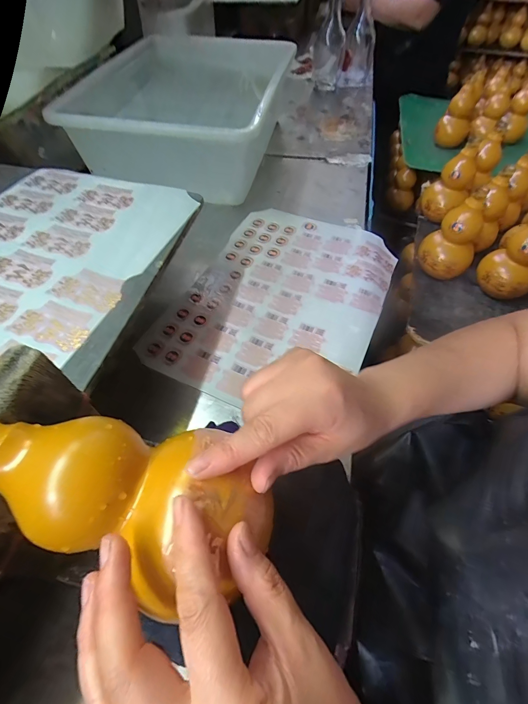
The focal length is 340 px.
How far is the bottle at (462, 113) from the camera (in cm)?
100.0
